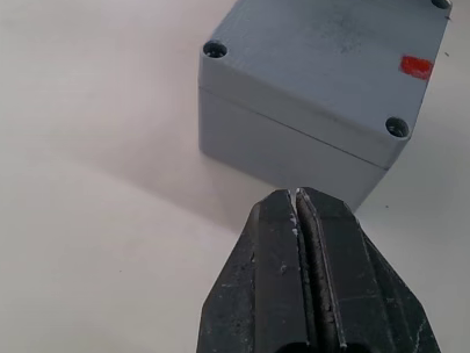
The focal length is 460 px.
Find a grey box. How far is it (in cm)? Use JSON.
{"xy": [317, 63], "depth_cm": 13.7}
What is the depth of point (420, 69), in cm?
14.2
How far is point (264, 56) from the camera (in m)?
0.14
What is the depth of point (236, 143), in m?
0.16
